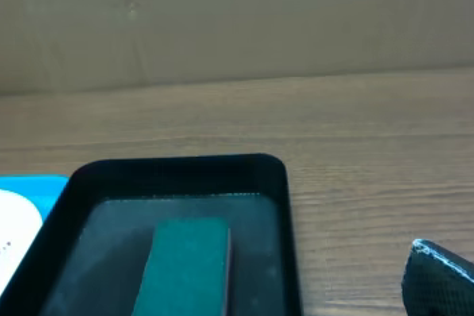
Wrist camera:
Input: Which horizontal direction in the frame leads the wet black tray near column 68, row 299 to the sponge near column 178, row 312?
Options: left | right
Output: right
Input: Considering only up and down in the image, which one takes the gripper toward the wet black tray near column 68, row 299?
Options: up | down
Output: down
Input: Gripper should avoid the sponge near column 178, row 312. Up or down in the image?
Options: down | up
Output: up
